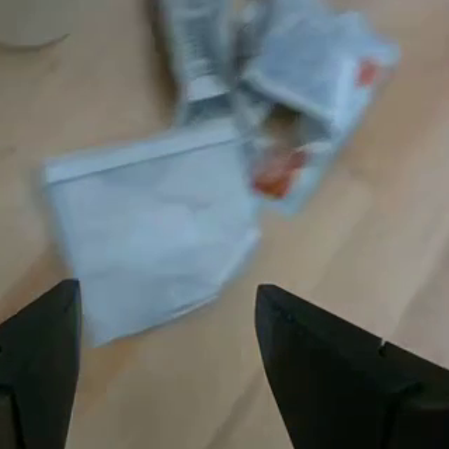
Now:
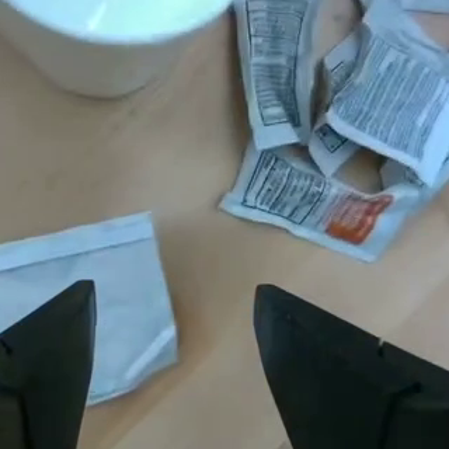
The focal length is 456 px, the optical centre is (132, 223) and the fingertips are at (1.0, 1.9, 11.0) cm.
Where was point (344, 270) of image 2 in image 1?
[274, 222]
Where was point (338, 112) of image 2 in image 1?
[259, 66]
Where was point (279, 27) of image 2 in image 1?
out of view
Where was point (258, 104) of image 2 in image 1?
[185, 55]
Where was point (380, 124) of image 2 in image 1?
[295, 78]
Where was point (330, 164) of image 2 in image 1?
[253, 116]
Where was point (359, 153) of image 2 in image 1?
[275, 108]
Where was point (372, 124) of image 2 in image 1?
[288, 78]
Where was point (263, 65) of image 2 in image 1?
[188, 16]
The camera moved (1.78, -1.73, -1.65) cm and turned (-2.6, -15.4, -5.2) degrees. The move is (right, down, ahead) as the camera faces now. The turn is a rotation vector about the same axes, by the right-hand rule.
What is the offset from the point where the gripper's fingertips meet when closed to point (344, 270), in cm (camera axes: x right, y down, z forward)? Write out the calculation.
In image 1: (274, 222)
Lens distortion: small
Corrected for the turn = (274, 222) rotated by (2.6, 15.4, 5.2) degrees = (425, 220)
Disparity in x = 425 - 344 = 81 px
Pixels from centre = 425 - 132 = 293 px
Depth = (focal length * move right - pixels from centre * move ahead) / disparity = (456 * 1.78 - 293 * (-1.65)) / 81 = (811.68 - (-483.45)) / 81 = 1295.13 / 81 = 16.0 cm
Right of the camera = (x - centre x) * depth / focal length = (344 - 132) * 16.0 / 456 = 7.4 cm
Down from the camera = (y - centre y) * depth / focal length = (270 - 223) * 16.0 / 456 = 1.6 cm
From the fingertips = (right, down, depth) - fingertips = (7.4, 1.6, 16.0) - (1.0, 1.9, 11.0) = (6.4, -0.3, 5.0) cm
If I closed now, would that point be between the fingertips? no
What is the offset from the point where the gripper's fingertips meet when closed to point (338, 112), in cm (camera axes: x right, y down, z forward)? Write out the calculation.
In image 1: (259, 66)
Lens distortion: small
Corrected for the turn = (259, 66) rotated by (2.6, 15.4, 5.2) degrees = (427, 40)
Disparity in x = 427 - 338 = 89 px
Pixels from centre = 427 - 132 = 295 px
Depth = (focal length * move right - pixels from centre * move ahead) / disparity = (456 * 1.78 - 295 * (-1.65)) / 89 = (811.68 - (-486.75)) / 89 = 1298.43 / 89 = 14.6 cm
Right of the camera = (x - centre x) * depth / focal length = (338 - 132) * 14.6 / 456 = 6.6 cm
Down from the camera = (y - centre y) * depth / focal length = (112 - 223) * 14.6 / 456 = -3.6 cm
From the fingertips = (right, down, depth) - fingertips = (6.6, -3.6, 14.6) - (1.0, 1.9, 11.0) = (5.6, -5.5, 3.6) cm
If I closed now, would that point be between the fingertips? no
